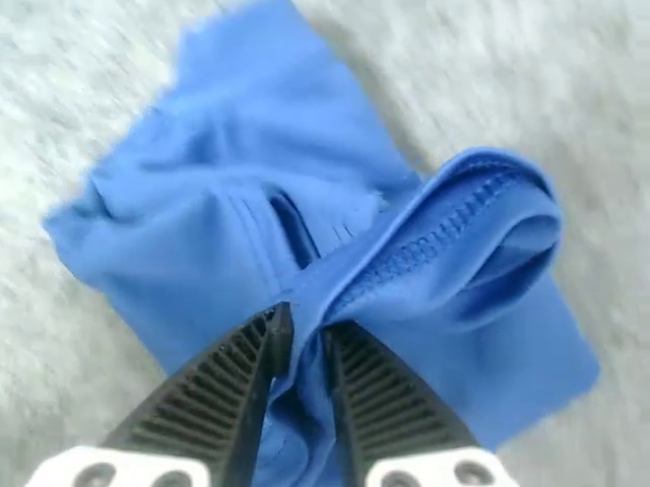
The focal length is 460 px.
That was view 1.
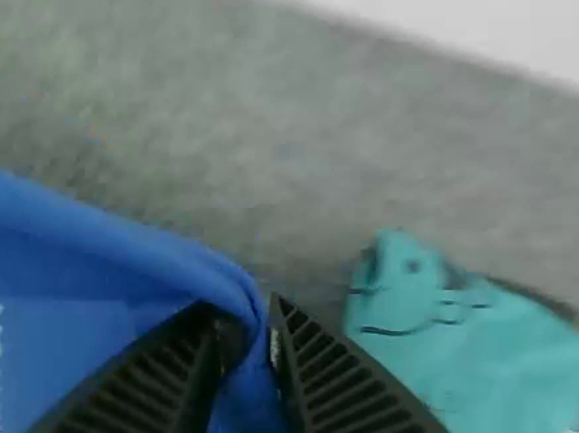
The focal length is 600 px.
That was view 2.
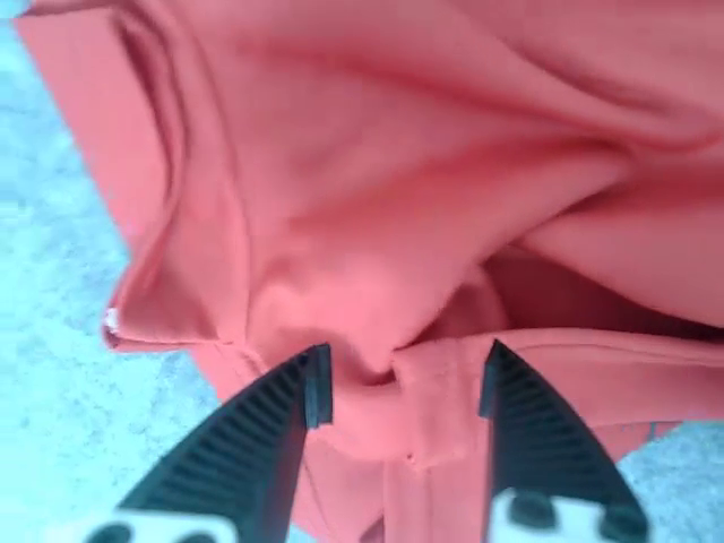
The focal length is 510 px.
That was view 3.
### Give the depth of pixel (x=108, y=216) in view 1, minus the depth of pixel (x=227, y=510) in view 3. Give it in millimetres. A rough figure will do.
74

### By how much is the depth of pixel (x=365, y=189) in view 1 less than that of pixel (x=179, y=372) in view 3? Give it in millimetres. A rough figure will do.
48

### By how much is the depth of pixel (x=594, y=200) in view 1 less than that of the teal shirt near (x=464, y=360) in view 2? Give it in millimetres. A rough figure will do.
153

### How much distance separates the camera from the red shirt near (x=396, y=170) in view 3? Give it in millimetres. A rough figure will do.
160

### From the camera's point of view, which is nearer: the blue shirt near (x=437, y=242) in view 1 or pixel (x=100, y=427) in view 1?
blue shirt near (x=437, y=242) in view 1

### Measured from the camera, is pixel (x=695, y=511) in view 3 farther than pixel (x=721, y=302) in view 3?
yes

